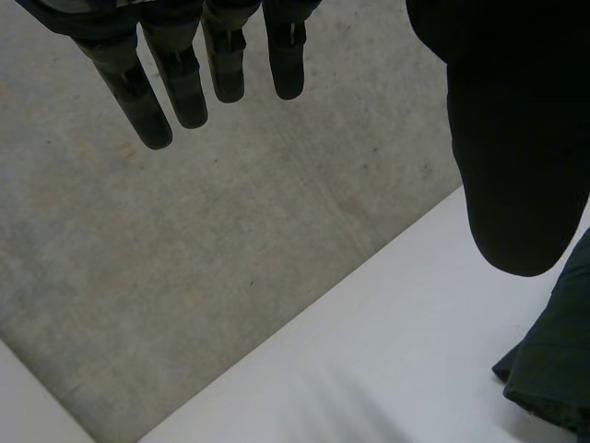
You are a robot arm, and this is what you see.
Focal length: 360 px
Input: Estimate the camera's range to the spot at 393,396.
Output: approximately 43.0 cm
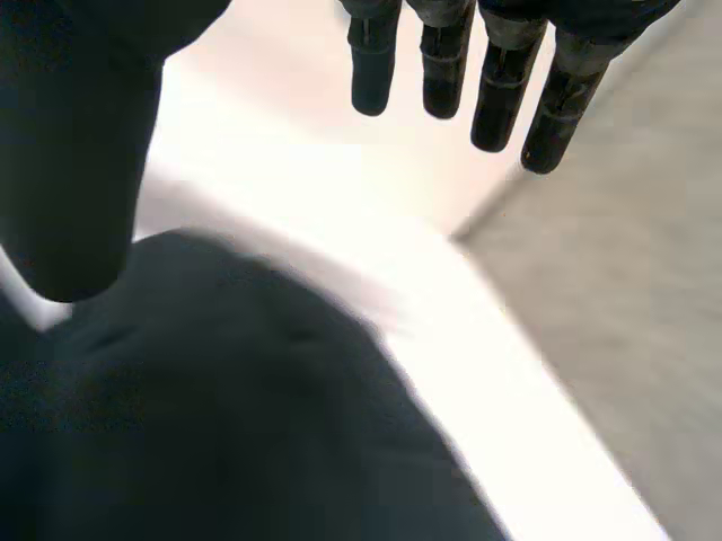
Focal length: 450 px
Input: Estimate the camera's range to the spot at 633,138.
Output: approximately 69.8 cm
